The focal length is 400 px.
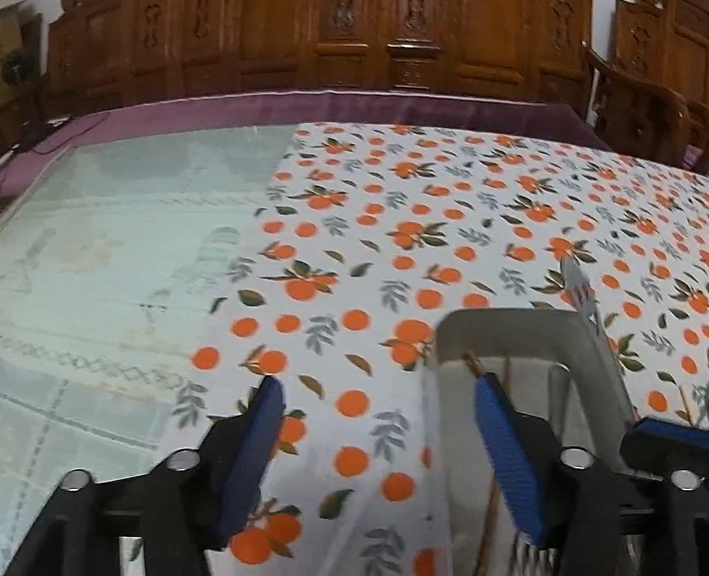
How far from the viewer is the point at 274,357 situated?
28.8cm

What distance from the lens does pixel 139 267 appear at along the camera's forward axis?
1.213 ft

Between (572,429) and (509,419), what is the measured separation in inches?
7.44

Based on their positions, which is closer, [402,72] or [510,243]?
[510,243]

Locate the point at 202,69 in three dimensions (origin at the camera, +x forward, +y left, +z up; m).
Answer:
(1.132, 0.532, 0.742)

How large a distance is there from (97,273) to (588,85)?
4.532ft

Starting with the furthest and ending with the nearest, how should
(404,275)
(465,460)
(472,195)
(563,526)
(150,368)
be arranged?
(472,195) > (404,275) > (150,368) > (465,460) > (563,526)

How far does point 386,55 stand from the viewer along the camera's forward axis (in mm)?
1072

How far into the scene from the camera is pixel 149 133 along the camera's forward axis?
0.943m

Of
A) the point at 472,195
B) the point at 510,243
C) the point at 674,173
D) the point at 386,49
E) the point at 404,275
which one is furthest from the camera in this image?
the point at 386,49

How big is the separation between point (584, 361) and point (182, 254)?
14.96 inches

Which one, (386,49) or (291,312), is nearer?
(291,312)

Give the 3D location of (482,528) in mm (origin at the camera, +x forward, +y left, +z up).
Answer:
(191, -72, -142)

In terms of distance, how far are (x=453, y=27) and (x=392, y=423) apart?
3.959 feet

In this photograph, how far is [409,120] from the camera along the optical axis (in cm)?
91.9

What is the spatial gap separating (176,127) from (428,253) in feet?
2.993

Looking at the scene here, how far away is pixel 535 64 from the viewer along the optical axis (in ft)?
3.342

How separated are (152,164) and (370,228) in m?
0.388

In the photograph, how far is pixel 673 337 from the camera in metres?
0.283

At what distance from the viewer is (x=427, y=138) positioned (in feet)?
1.864

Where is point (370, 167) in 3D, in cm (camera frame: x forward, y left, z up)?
(49.6, -1.9, 15.6)

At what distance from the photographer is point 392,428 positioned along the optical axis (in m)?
0.246

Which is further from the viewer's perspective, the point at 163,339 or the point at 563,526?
the point at 163,339
